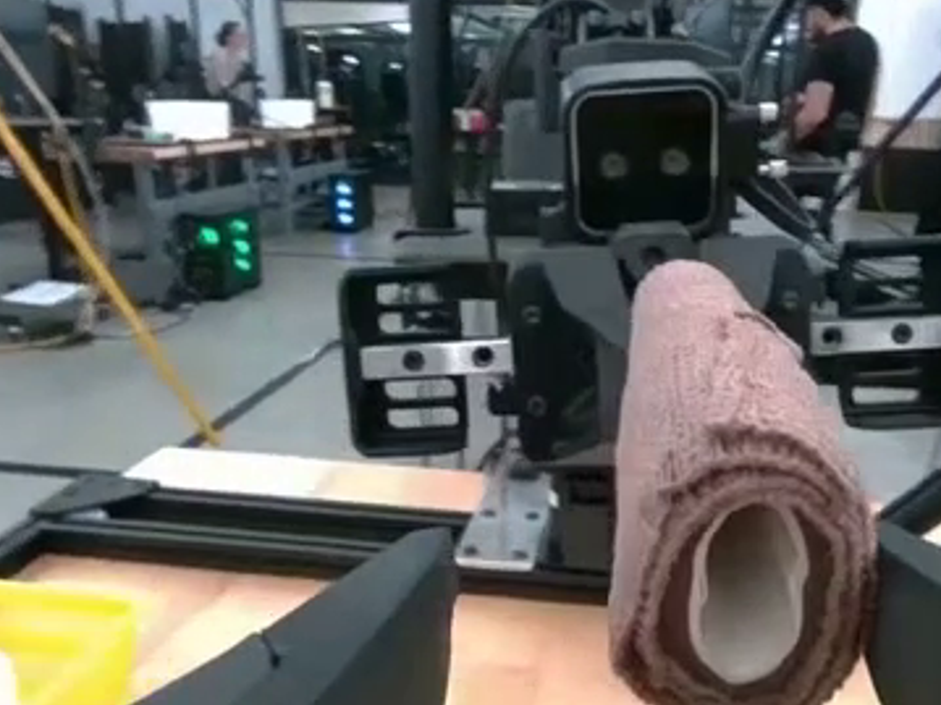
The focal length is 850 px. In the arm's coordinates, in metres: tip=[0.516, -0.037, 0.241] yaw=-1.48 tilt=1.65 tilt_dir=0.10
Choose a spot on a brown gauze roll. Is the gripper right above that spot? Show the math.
Brown gauze roll: at (743, 543)
Where the gripper would land: (651, 550)
Offset right in the image ~ 0.012 m
Offset up in the image ~ -0.002 m
Image right, in the arm's axes = (cos(yaw), sin(yaw)) = (cos(-1.48), sin(-1.48)) = (0.091, -0.996)
Image up, in the arm's axes = (-sin(yaw), cos(yaw)) = (0.996, 0.091)
Move = offset right * image right + offset up * image up = 0.012 * (0.091, -0.996) + (-0.002) * (0.996, 0.091) = (-0.001, -0.012) m
Target = tip + move = (0.516, -0.037) + (-0.001, -0.012) = (0.515, -0.049) m
Length of the move = sqrt((-0.001)**2 + (-0.012)**2) = 0.012 m
Lined up (within 0.02 m)? 0.012 < 0.02, so yes
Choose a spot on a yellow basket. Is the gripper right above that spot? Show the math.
Yellow basket: at (61, 630)
Where the gripper would land: (651, 550)
Offset right in the image ~ -0.263 m
Offset up in the image ~ 0.274 m, after correcting for the viewing angle (in raw pixels, the point is below the landing spot)
Image right, in the arm's axes = (cos(yaw), sin(yaw)) = (cos(-1.48), sin(-1.48)) = (0.091, -0.996)
Image up, in the arm's axes = (-sin(yaw), cos(yaw)) = (0.996, 0.091)
Move = offset right * image right + offset up * image up = -0.263 * (0.091, -0.996) + 0.274 * (0.996, 0.091) = (0.249, 0.287) m
Target = tip + move = (0.516, -0.037) + (0.249, 0.287) = (0.765, 0.250) m
Length of the move = sqrt(0.249**2 + 0.287**2) = 0.380 m
Lined up (within 0.02 m)? 0.380 >= 0.02, so no
